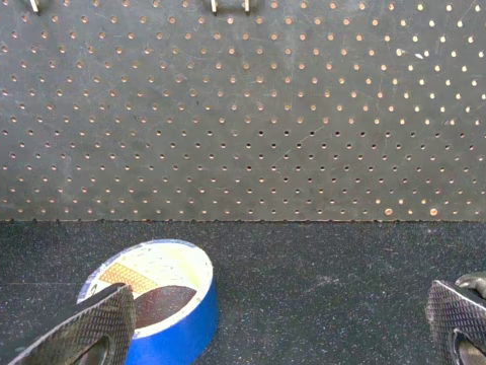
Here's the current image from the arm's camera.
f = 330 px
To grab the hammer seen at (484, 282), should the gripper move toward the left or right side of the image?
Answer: right
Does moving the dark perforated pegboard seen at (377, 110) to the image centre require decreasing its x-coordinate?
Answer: yes
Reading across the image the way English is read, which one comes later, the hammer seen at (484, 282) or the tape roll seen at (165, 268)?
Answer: the hammer
